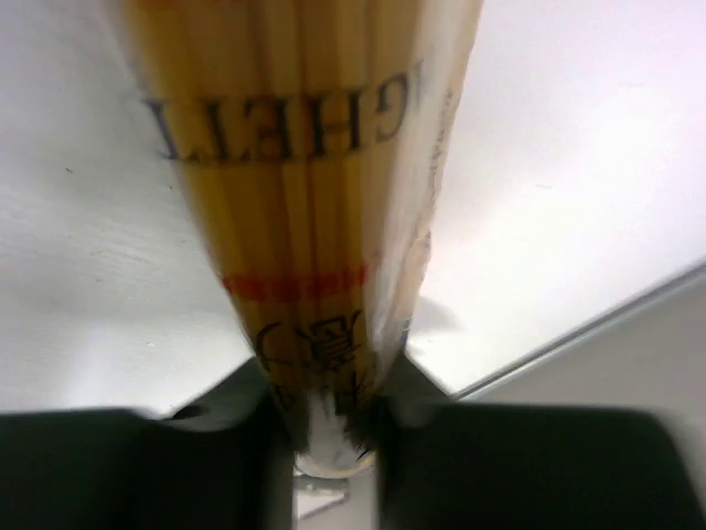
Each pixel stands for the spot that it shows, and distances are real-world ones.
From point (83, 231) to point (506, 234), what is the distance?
13.0 centimetres

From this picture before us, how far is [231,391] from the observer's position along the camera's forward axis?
8.5 cm

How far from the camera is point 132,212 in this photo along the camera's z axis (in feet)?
0.377

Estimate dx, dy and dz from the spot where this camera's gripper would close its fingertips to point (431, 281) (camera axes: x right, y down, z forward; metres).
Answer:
(0.034, -0.014, 0.015)

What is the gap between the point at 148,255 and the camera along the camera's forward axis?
0.129 m

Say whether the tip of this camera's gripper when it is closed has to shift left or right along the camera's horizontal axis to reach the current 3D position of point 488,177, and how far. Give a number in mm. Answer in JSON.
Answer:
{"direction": "right", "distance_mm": 44}

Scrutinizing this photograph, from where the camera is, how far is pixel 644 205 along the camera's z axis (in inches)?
5.93

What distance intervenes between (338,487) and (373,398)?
0.368 m

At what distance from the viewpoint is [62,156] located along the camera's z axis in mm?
99

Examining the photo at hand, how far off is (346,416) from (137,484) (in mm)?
49

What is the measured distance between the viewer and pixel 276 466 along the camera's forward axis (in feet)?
0.340

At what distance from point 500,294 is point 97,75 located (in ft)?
0.507

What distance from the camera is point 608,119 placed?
11.8cm

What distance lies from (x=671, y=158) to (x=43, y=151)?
0.174 meters

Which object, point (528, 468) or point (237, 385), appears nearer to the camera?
point (528, 468)

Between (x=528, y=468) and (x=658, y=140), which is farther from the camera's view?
(x=658, y=140)

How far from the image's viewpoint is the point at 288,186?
0.176 ft

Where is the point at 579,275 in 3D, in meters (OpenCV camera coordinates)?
(0.093, 0.003, 0.180)

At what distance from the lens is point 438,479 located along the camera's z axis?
54 millimetres

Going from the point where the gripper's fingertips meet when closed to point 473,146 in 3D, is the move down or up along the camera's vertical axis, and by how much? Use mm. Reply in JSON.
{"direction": "up", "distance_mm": 52}

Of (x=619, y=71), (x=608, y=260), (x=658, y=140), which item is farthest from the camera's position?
(x=608, y=260)

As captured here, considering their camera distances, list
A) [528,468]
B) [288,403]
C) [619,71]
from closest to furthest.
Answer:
[528,468], [288,403], [619,71]

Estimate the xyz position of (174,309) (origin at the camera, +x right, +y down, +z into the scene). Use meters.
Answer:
(-0.062, 0.014, 0.150)

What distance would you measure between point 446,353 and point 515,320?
1.48 inches

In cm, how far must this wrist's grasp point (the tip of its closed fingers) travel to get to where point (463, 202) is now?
5.7

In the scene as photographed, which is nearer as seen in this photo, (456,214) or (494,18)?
(494,18)

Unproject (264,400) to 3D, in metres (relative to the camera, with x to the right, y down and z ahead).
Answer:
(-0.019, 0.027, 0.089)
